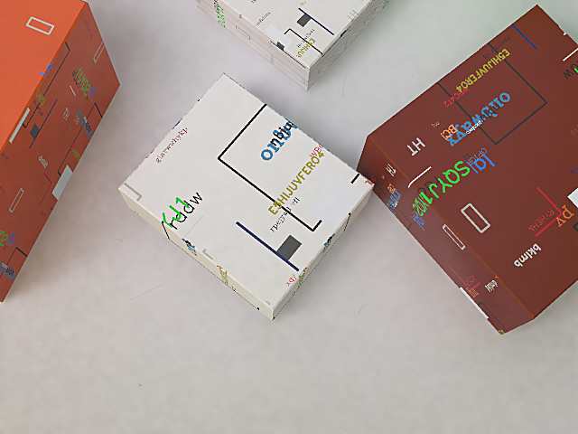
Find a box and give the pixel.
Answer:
(492, 170)

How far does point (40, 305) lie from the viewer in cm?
35.8

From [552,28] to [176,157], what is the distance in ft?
0.590

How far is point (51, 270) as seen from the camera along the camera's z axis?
0.363m

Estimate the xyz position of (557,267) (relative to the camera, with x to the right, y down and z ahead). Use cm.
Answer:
(11.1, 2.1, 32.3)

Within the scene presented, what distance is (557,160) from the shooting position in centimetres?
33.6

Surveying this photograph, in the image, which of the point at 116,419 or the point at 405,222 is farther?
the point at 405,222

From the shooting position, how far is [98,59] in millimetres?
352

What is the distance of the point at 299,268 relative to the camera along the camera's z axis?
1.105ft

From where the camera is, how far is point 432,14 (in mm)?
408

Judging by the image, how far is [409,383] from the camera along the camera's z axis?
35.3 cm

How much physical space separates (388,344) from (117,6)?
21.9 centimetres

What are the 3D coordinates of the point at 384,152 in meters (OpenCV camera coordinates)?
(0.041, -0.028, 0.335)

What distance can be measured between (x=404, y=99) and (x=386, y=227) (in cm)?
6.8

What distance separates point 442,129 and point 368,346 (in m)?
0.103

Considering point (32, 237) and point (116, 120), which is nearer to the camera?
point (32, 237)

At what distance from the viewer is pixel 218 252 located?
0.338 metres

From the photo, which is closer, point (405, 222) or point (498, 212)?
point (498, 212)
